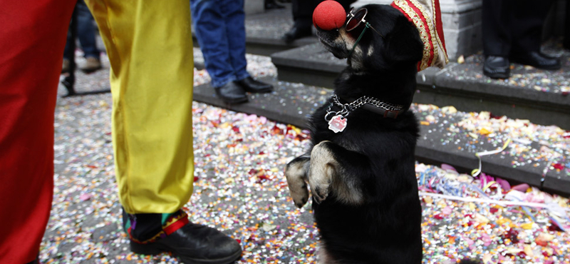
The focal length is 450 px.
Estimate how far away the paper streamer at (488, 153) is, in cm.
268.0
